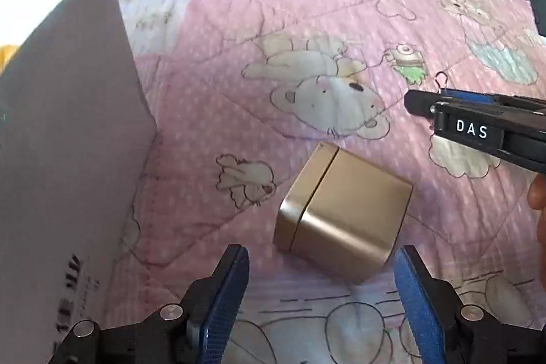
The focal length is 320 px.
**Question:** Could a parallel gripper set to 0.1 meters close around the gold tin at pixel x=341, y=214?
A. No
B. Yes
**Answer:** B

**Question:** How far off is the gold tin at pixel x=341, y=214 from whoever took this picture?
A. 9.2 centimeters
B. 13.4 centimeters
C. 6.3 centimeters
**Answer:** B

